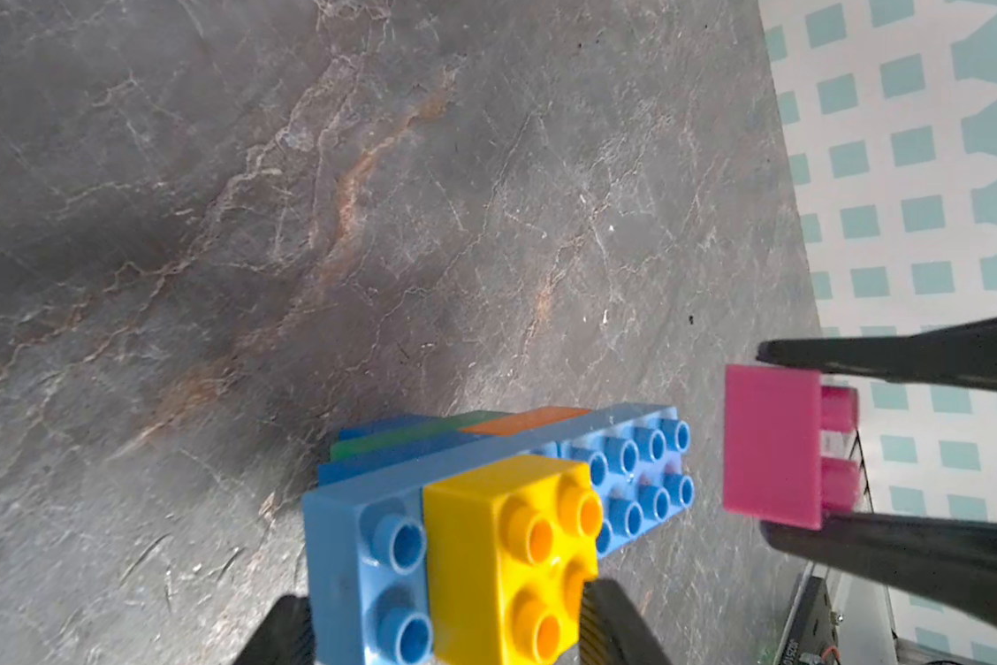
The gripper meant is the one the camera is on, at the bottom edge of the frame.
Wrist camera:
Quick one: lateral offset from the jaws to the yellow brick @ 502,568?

Right: 0.4 inches.

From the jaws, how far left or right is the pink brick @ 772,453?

Right: 2.9 inches.

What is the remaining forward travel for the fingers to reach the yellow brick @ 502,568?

0.5 inches.

